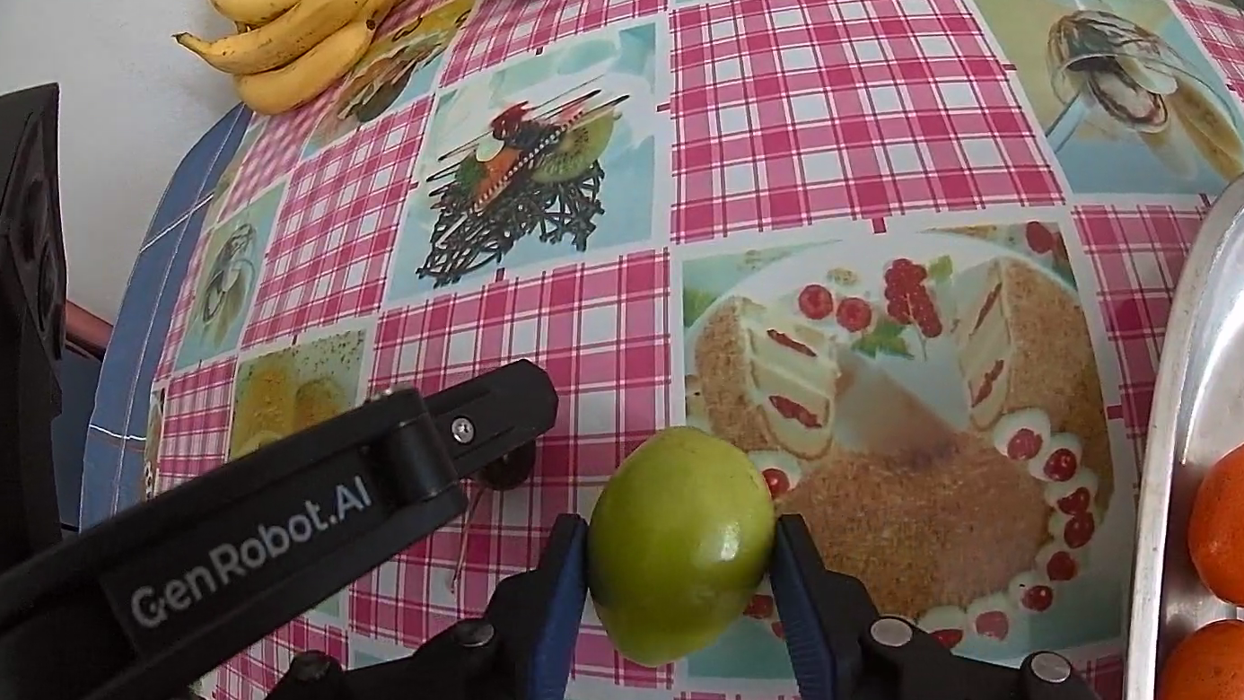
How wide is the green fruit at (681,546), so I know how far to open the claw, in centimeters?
3.7 cm
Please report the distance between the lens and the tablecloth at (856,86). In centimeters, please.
15.5 cm
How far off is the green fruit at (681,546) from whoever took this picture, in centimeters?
10.0 cm
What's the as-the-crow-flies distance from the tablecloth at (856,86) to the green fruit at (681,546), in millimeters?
153 mm
